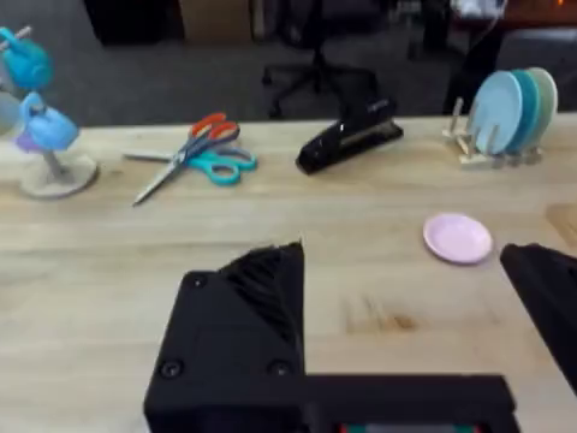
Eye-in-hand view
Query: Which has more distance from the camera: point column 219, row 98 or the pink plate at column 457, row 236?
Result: Point column 219, row 98 lies farther out.
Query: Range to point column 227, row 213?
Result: The camera is 58.0 cm from point column 227, row 213.
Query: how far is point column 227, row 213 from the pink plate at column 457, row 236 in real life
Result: My estimate is 29.3 cm.
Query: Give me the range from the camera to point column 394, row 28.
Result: Estimated at 316.3 cm.
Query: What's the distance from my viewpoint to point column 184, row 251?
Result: Point column 184, row 251 sits about 53.3 cm away.
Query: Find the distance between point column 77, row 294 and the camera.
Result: 49.4 cm, roughly.
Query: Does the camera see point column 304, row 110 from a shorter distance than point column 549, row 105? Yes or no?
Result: no
